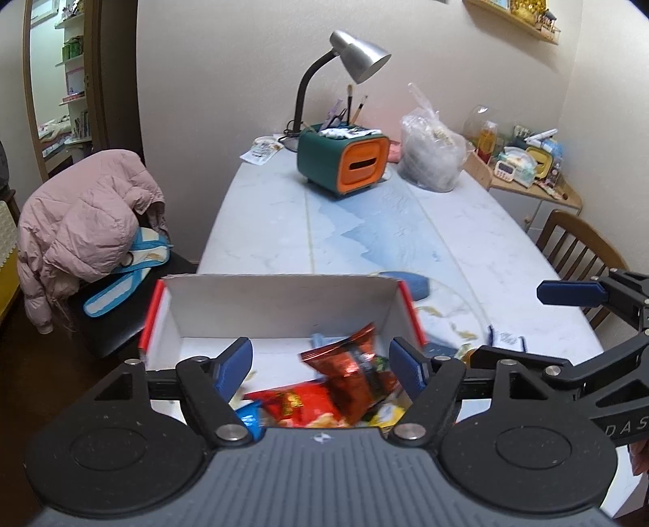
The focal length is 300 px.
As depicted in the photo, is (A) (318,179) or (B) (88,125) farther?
(B) (88,125)

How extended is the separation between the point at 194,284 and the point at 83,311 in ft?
2.278

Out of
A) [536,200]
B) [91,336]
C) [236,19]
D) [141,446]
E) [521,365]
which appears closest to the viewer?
[141,446]

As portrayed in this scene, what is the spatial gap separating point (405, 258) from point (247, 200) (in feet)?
1.189

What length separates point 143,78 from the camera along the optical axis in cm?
83.3

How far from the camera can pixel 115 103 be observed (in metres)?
1.812

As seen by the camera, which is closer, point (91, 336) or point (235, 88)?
point (91, 336)

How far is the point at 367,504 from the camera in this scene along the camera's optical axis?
40 millimetres

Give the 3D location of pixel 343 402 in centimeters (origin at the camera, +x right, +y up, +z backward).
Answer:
(2.3, -13.4, -28.6)

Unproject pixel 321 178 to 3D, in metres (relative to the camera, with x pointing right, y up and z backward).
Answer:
(-0.001, 0.210, -0.674)

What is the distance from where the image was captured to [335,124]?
26.73 inches

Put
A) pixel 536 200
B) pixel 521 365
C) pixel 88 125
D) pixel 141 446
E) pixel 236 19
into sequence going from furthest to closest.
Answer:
pixel 88 125
pixel 536 200
pixel 236 19
pixel 521 365
pixel 141 446

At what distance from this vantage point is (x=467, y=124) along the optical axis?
98.2 centimetres

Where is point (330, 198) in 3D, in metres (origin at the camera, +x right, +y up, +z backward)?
(0.021, 0.167, -0.699)

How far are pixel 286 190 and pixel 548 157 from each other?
113.9 centimetres

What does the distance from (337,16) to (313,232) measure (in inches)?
32.59

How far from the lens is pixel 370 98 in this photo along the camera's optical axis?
98.7cm

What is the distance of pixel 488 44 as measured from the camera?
815 millimetres

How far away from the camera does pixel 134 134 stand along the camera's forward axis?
2.017m

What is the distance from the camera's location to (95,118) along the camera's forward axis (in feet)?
5.783

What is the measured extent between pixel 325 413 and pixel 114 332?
27.87 inches

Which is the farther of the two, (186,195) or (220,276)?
(186,195)

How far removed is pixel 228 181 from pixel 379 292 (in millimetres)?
1001
